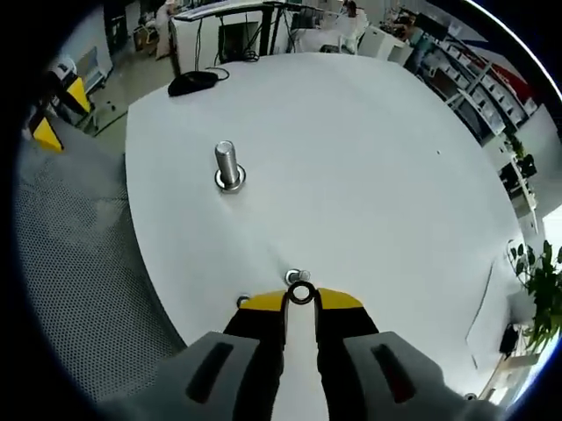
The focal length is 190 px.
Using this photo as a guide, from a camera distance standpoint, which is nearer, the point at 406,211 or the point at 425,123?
the point at 406,211

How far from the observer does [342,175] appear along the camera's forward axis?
248 millimetres

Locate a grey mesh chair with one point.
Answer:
(79, 263)

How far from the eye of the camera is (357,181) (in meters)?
0.249

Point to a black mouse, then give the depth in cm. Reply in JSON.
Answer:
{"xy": [193, 81], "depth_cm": 26.7}

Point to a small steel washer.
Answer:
(300,293)

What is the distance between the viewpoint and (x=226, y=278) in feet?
0.569

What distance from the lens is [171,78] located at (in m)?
1.443

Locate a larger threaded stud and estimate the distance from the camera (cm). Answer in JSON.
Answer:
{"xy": [227, 165], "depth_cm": 17.0}

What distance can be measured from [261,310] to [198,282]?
12.3 cm

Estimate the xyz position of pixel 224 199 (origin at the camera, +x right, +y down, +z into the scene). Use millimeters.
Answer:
(-81, -11, 207)

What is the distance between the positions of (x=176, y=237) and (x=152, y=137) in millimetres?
190

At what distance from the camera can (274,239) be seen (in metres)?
0.198

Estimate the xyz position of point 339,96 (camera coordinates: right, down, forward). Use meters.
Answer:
(0.098, -0.243, 0.337)

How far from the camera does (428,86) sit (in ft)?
9.100

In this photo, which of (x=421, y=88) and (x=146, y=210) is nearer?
(x=146, y=210)

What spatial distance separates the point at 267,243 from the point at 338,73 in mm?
478

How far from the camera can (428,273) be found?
0.697 ft

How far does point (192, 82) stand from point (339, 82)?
33.4cm

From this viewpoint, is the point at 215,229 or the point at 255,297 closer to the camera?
the point at 255,297

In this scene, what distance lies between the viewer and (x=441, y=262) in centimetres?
22.3
